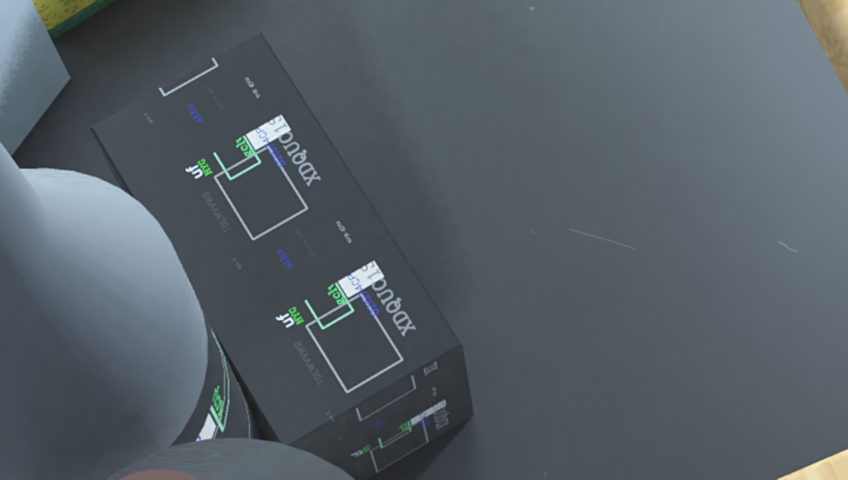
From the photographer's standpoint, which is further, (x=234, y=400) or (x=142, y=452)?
(x=234, y=400)

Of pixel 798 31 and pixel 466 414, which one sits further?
pixel 798 31

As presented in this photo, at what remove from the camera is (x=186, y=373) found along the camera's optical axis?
0.562m

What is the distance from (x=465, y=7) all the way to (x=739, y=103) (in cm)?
10.0

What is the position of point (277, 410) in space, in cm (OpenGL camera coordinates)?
(-4.3, -5.0, -66.1)

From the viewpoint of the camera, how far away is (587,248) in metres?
0.748

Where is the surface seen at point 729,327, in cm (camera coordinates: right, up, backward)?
(9.9, -2.8, -73.5)

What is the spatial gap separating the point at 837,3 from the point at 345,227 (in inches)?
6.97

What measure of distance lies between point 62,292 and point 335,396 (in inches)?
6.45

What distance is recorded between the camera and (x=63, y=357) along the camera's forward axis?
519mm

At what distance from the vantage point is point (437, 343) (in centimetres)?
66.5

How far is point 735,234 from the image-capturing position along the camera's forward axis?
0.747 m

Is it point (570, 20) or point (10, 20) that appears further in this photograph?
point (570, 20)

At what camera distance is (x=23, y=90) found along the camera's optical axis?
2.484 feet

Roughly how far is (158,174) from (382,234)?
0.236 ft

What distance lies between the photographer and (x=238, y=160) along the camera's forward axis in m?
0.691

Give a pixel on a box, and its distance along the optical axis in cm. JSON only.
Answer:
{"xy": [290, 263], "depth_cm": 67.7}

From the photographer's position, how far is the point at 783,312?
736 millimetres
